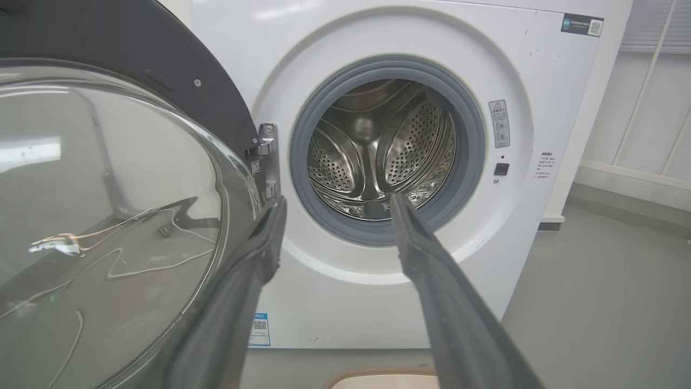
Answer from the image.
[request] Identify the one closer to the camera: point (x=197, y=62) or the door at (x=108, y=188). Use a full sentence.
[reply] Point (x=197, y=62) and the door at (x=108, y=188) differ in depth, and the closer of them is the door at (x=108, y=188).
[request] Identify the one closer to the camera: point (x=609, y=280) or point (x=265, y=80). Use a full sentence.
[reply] Point (x=609, y=280) and point (x=265, y=80) differ in depth, and the closer of them is point (x=265, y=80).
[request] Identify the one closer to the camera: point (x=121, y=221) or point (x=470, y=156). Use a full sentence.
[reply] Point (x=121, y=221) and point (x=470, y=156) differ in depth, and the closer of them is point (x=121, y=221).
